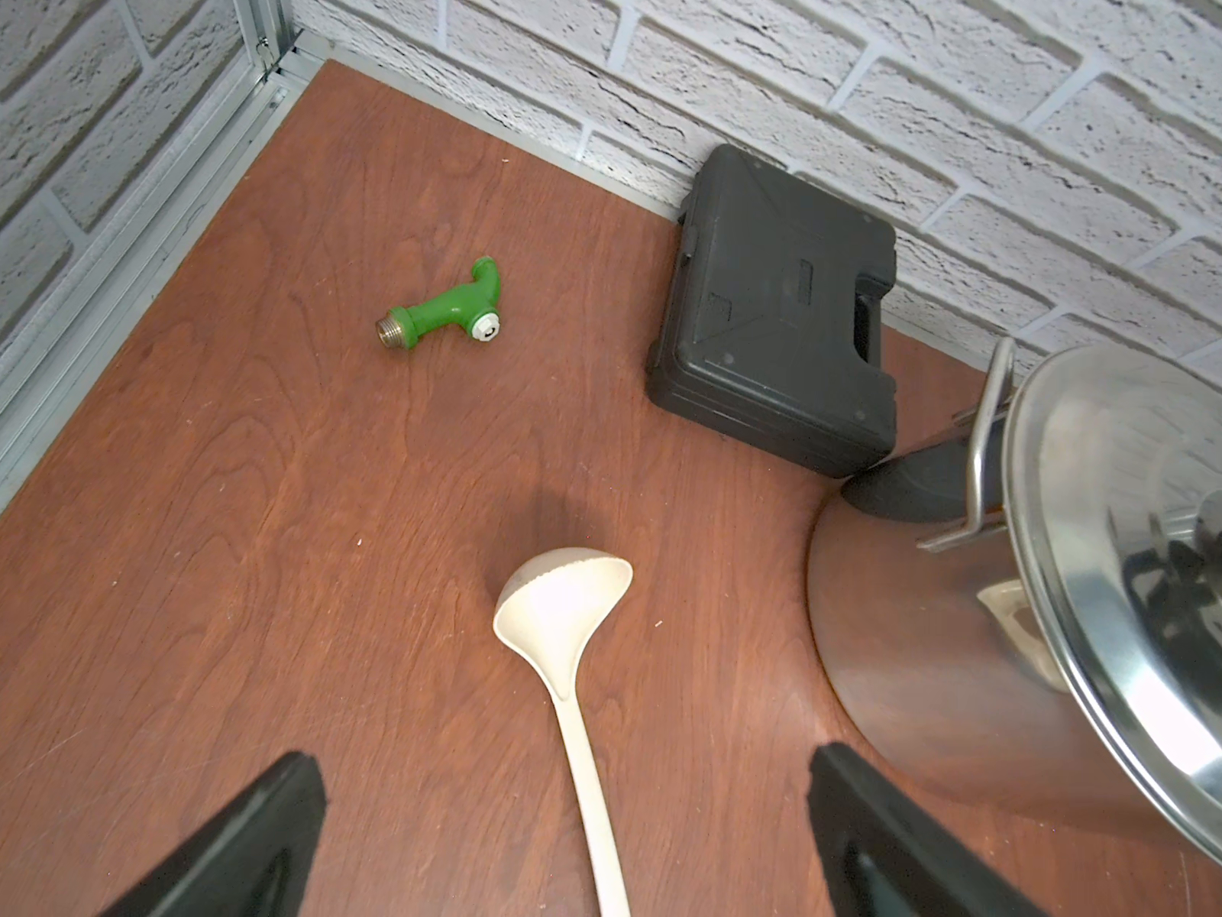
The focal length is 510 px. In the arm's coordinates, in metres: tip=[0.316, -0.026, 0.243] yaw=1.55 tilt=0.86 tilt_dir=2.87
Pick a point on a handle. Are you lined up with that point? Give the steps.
Handle: at (567, 708)
Going straight down, the gripper lands at: (457, 703)
Gap right in the image ≈ 0.066 m
Gap up in the image ≈ -0.003 m
Image right, in the arm's axes = (cos(yaw), sin(yaw)) = (cos(1.55), sin(1.55)) = (0.021, 1.000)
Image up, in the arm's axes = (-sin(yaw), cos(yaw)) = (-1.000, 0.021)
Move = gap right × image right + gap up × image up = 0.066 × (0.021, 1.000) + (-0.003) × (-1.000, 0.021) = (0.004, 0.066) m
Goal = tip + move = (0.316, -0.026) + (0.004, 0.066) = (0.320, 0.040) m
Distance to move = √(0.004² + 0.066²) = 0.066 m
Lined up (within 0.02 m)? 0.066 ≥ 0.02, so no
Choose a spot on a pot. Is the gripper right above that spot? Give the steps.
Pot: at (1061, 575)
Going straight down, the gripper lands at: (457, 703)
Gap right in the image ≈ 0.248 m
Gap up in the image ≈ 0.054 m
Image right, in the arm's axes = (cos(yaw), sin(yaw)) = (cos(1.55), sin(1.55)) = (0.021, 1.000)
Image up, in the arm's axes = (-sin(yaw), cos(yaw)) = (-1.000, 0.021)
Move = gap right × image right + gap up × image up = 0.248 × (0.021, 1.000) + 0.054 × (-1.000, 0.021) = (-0.049, 0.249) m
Goal = tip + move = (0.316, -0.026) + (-0.049, 0.249) = (0.267, 0.223) m
Distance to move = √((-0.049)² + 0.249²) = 0.254 m
Lined up (within 0.02 m)? 0.254 ≥ 0.02, so no
